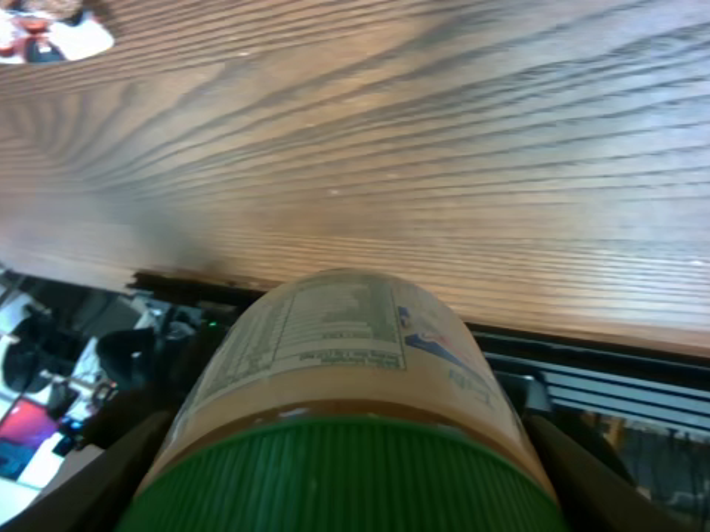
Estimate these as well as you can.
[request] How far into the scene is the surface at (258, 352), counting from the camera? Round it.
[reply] 3 inches.
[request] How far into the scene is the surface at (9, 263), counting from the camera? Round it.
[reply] 29 inches.
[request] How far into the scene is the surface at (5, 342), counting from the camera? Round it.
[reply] 133 inches.
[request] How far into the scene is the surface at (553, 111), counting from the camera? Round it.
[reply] 6 inches.
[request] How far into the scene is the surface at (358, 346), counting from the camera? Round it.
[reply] 3 inches.
